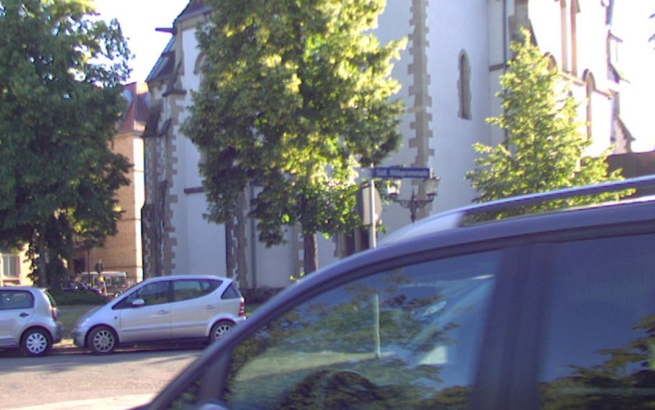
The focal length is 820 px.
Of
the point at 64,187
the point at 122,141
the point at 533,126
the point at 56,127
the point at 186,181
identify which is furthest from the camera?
the point at 122,141

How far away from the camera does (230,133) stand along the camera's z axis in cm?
2302

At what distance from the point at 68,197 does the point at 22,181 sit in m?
1.23

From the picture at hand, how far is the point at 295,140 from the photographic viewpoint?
932 inches

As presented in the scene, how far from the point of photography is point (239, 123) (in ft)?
74.5

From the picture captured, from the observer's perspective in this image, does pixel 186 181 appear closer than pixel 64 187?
No

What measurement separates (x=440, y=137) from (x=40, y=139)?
1532 centimetres

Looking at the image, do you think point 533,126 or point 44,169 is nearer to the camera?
point 44,169

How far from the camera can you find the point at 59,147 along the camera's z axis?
2070 cm

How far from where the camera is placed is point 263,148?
24.7 metres

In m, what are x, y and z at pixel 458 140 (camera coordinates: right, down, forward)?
(4.85, -2.34, 32.46)

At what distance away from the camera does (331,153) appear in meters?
21.7

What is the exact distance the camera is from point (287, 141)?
2198cm

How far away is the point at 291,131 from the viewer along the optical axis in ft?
72.0

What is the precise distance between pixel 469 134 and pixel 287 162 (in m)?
13.1

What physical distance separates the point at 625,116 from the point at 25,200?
146 ft

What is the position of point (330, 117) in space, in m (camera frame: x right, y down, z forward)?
(0.02, -2.14, 21.55)

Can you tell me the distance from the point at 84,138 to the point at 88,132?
23cm

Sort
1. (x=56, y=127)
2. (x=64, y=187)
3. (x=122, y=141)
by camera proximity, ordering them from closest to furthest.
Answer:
(x=64, y=187) < (x=56, y=127) < (x=122, y=141)

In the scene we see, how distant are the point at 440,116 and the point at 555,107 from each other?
640 cm

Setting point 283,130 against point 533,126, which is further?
point 533,126

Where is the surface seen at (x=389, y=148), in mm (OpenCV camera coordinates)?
(1559, -1416, 22244)

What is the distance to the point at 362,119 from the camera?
21783 mm
